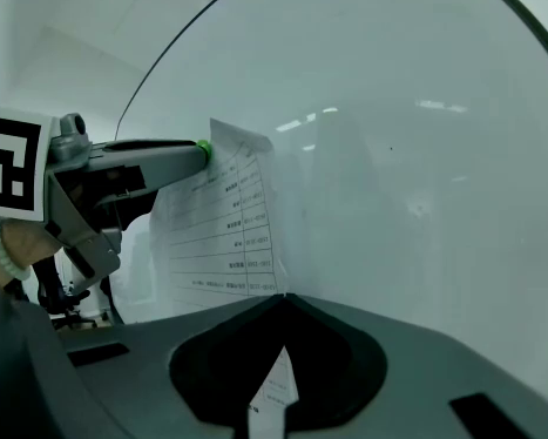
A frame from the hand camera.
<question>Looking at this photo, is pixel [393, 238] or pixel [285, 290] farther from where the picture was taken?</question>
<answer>pixel [285, 290]</answer>
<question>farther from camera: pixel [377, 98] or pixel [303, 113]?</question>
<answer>pixel [303, 113]</answer>
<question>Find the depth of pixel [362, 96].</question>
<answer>~3.6 inches</answer>
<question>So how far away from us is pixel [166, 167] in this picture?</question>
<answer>~5.2 inches</answer>
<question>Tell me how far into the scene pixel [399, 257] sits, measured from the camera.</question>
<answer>~3.3 inches</answer>
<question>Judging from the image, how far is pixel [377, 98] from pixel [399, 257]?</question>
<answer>~3.9 inches</answer>
